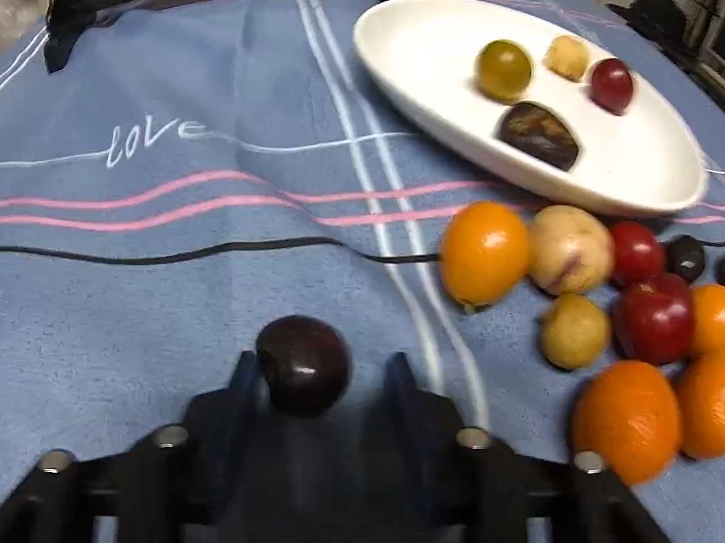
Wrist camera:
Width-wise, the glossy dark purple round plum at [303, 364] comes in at 2.6 cm.
